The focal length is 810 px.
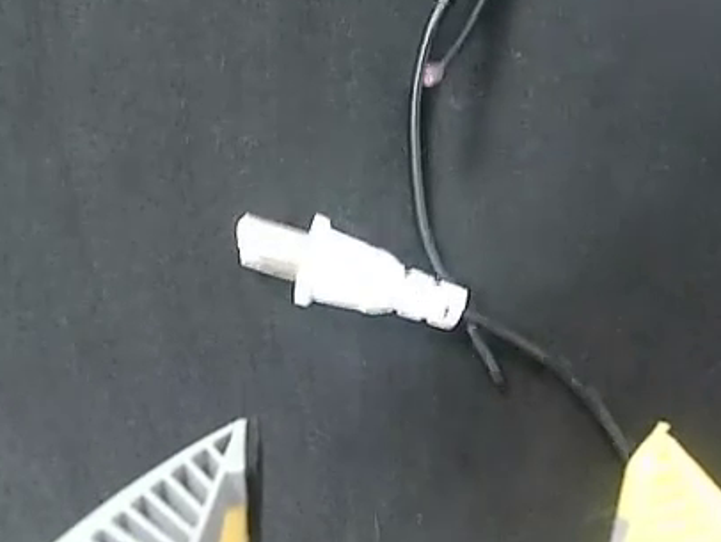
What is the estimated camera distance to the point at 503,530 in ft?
0.620

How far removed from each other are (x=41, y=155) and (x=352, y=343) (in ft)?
0.298

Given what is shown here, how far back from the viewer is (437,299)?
18.6 centimetres

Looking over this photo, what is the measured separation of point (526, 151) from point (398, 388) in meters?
0.066

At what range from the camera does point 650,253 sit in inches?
7.99

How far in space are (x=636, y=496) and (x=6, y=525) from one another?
14.3 centimetres

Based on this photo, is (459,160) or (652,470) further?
(459,160)

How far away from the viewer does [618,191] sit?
205 mm

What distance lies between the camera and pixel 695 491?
0.112 metres

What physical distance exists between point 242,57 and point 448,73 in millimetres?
52

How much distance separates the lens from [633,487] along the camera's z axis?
0.116 meters

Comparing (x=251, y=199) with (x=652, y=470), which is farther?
(x=251, y=199)

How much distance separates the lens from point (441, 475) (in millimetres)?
190

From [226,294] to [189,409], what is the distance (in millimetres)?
29

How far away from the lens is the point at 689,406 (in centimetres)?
19.7

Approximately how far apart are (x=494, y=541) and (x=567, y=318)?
2.18 inches

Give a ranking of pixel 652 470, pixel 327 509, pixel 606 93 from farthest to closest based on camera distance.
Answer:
pixel 606 93 > pixel 327 509 > pixel 652 470

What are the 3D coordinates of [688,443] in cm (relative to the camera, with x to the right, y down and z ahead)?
(7.7, 4.1, 19.5)

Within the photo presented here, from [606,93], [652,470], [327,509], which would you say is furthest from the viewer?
[606,93]

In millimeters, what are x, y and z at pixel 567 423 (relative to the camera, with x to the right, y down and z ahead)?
(49, 36, 194)

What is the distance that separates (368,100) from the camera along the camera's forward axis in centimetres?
20.6

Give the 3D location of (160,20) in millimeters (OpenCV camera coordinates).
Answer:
(-51, -64, 207)

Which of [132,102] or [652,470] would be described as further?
[132,102]
